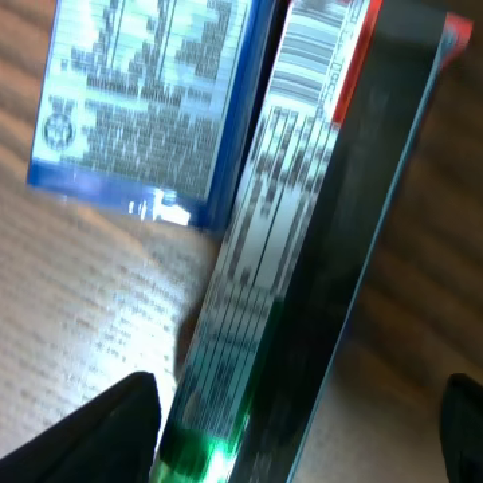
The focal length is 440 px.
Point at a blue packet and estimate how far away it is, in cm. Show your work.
Pixel: (150, 85)
Endpoints: (45, 79), (253, 119)
Span in the image = sqrt((253 - 45)^2 + (119 - 79)^2) = 212 px
Actual span: about 3.9 cm
Distance = focal length * actual span / span in the image = 440 * 3.9 / 212 = 8.1 cm
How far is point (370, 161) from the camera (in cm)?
8.4
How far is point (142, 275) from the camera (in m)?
0.11
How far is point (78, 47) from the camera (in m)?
0.08
